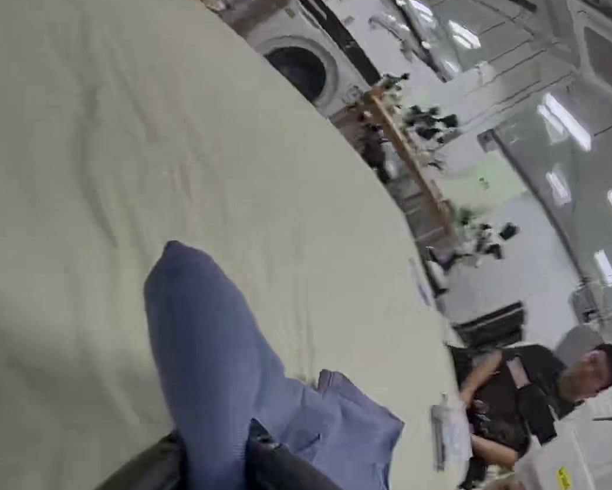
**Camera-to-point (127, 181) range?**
Approx. 26.9 cm

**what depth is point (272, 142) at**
Approx. 61.9 cm

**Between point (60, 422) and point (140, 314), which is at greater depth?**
Point (140, 314)

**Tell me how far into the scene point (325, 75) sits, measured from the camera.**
Approx. 151.8 cm

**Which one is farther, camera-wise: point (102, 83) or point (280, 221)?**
Point (280, 221)

